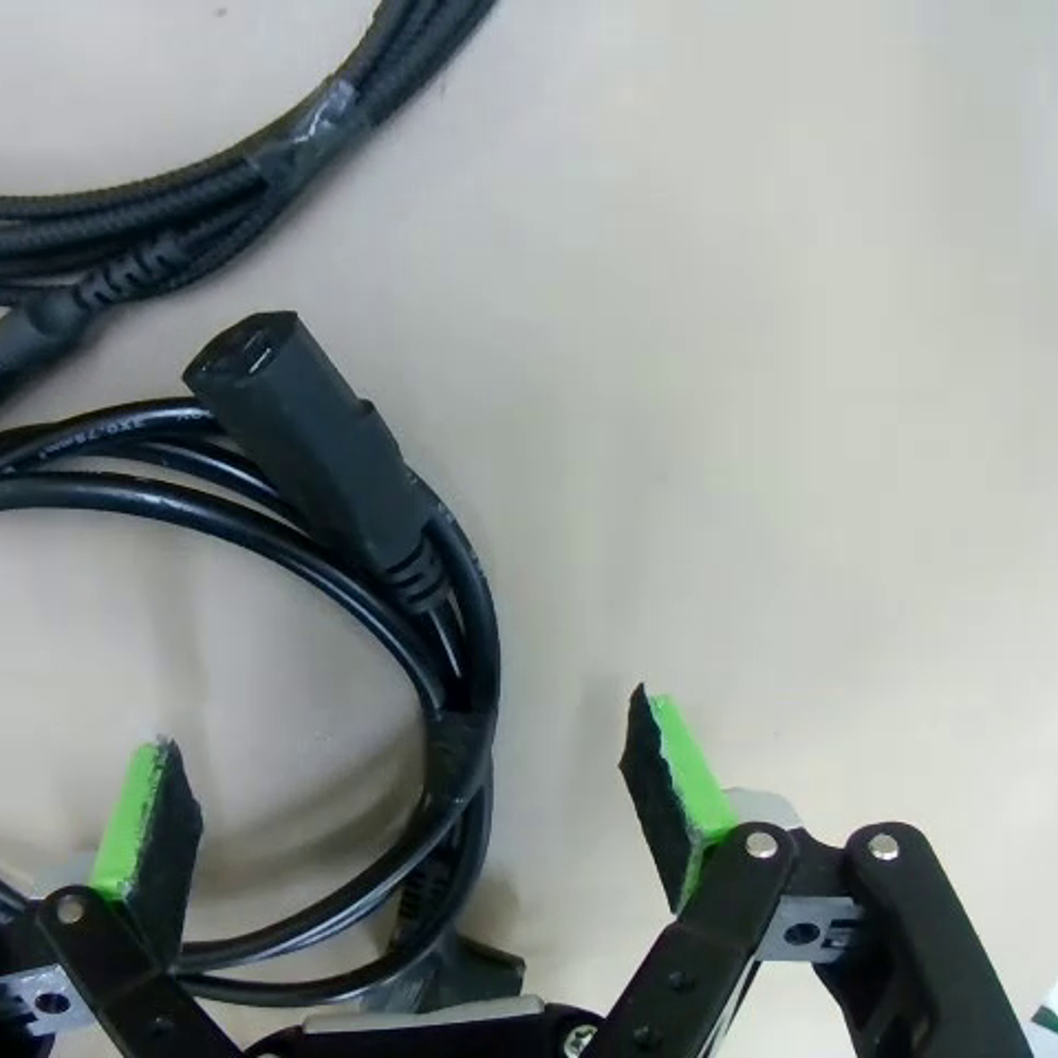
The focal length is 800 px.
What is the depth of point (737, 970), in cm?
7.5
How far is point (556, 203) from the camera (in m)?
0.135
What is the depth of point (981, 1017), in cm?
6.0
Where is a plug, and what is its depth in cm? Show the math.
Location: (344, 472)
Opposite edges: (287, 501), (382, 421)
Apparent span = sqrt((382 - 287)^2 + (501 - 421)^2) = 124 px
Real span ≈ 2.0 cm
Distance = focal length * real span / apparent span = 800 * 2.0 / 124 = 12.9 cm
